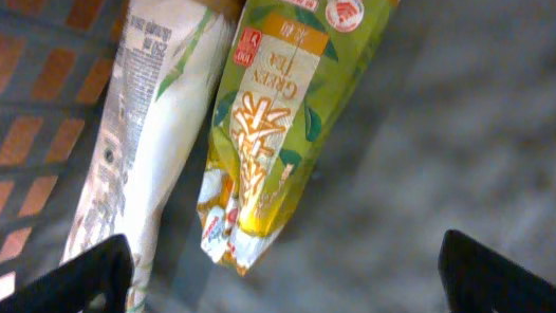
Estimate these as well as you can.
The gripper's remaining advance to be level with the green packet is 6 cm.
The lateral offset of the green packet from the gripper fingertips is 1 cm to the right.
